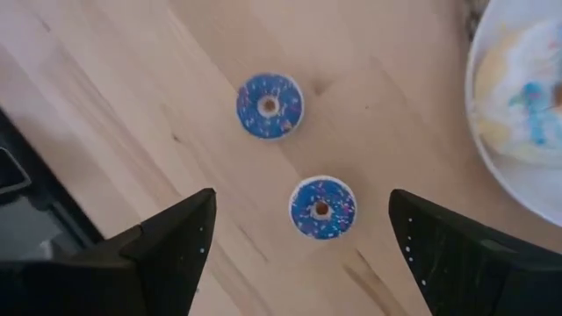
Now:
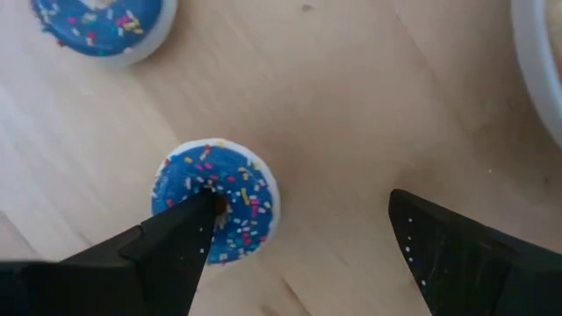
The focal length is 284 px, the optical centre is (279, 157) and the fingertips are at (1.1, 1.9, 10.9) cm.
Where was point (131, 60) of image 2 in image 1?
[281, 139]
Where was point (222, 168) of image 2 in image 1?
[330, 191]
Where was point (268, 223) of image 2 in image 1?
[353, 217]
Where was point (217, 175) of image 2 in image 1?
[327, 194]
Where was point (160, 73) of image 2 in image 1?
[290, 142]
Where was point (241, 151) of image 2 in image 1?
[337, 181]
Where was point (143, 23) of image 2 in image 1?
[292, 124]
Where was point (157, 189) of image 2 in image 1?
[295, 202]
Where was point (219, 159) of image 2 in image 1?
[328, 186]
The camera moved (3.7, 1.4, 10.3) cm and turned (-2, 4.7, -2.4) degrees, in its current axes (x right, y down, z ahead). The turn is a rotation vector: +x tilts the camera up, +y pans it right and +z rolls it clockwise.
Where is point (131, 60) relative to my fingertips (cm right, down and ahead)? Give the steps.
Same point in image 1: (281, 139)
Lens distortion: small
With the camera's turn undone = (281, 139) rotated by (2, -4.7, 2.4) degrees = (259, 129)
Parallax in x = 259 - 131 = 128 px
Pixels from centre = 259 - 279 = -20 px
Depth = (focal length × move right - pixels from centre × move ahead) / parallax = (284 × 3.7 - (-20) × 10.3) / 128 = (1050.8 - (-206)) / 128 = 1256.8 / 128 = 9.8 cm
Right of the camera = (x - centre x) × depth / focal length = (131 - 279) × 9.8 / 284 = -5.1 cm
Down from the camera = (y - centre y) × depth / focal length = (60 - 157) × 9.8 / 284 = -3.3 cm
From the fingertips = (right, down, depth) - fingertips = (-5.1, -3.3, 9.8) - (1.1, 1.9, 10.9) = (-6.2, -5.2, -1.1) cm
Is that point where the fingertips would close? no
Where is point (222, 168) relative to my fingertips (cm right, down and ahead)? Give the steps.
Same point in image 1: (330, 191)
Lens distortion: small
With the camera's turn undone = (330, 191) rotated by (2, -4.7, 2.4) degrees = (305, 182)
Parallax in x = 305 - 222 = 83 px
Pixels from centre = 305 - 279 = 26 px
Depth = (focal length × move right - pixels from centre × move ahead) / parallax = (284 × 3.7 - 26 × 10.3) / 83 = (1050.8 - 267.8) / 83 = 783 / 83 = 9.4 cm
Right of the camera = (x - centre x) × depth / focal length = (222 - 279) × 9.4 / 284 = -1.9 cm
Down from the camera = (y - centre y) × depth / focal length = (168 - 157) × 9.4 / 284 = 0.4 cm
From the fingertips = (right, down, depth) - fingertips = (-1.9, 0.4, 9.4) - (1.1, 1.9, 10.9) = (-3.0, -1.5, -1.5) cm
Is that point where the fingertips would close? no
